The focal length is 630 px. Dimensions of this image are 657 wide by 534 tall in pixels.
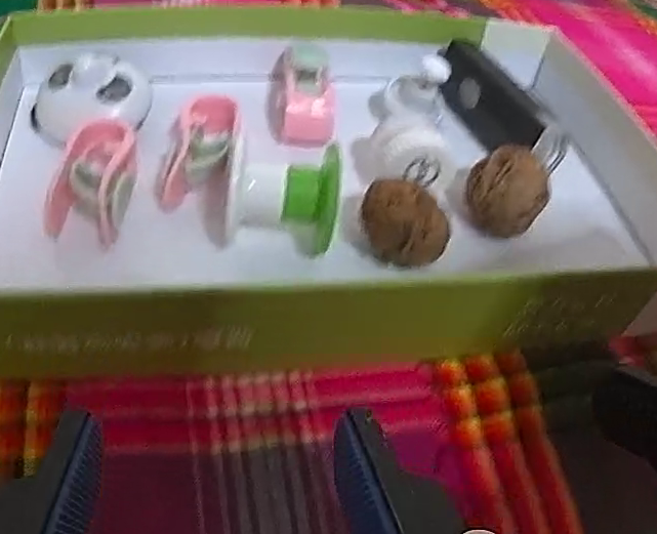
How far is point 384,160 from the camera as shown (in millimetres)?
203

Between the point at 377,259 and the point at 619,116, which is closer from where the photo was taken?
the point at 377,259

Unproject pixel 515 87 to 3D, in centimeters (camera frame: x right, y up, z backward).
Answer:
(7.5, 6.9, -23.3)

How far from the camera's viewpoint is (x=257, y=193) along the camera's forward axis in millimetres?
187

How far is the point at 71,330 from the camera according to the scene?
13.2 centimetres

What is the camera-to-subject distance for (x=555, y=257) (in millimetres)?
212

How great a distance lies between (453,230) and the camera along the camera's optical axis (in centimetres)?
21.3

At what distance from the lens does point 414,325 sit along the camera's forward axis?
0.157 meters

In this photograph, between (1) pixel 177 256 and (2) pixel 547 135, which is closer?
(1) pixel 177 256

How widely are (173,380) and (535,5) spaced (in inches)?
13.93

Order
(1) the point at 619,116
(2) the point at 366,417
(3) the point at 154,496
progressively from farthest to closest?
(1) the point at 619,116
(3) the point at 154,496
(2) the point at 366,417

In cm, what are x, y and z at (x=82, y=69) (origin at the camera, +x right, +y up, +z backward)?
(-8.5, 7.1, -20.4)

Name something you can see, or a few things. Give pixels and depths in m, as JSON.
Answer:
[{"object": "black block", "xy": [490, 93], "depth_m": 0.237}, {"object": "shallow green box", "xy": [281, 320], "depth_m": 0.145}]

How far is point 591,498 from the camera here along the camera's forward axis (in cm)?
15.4

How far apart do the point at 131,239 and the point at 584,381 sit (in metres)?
0.145

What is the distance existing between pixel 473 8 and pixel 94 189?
0.272 metres

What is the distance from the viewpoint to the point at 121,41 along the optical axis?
8.95 inches

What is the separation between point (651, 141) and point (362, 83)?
4.88 inches
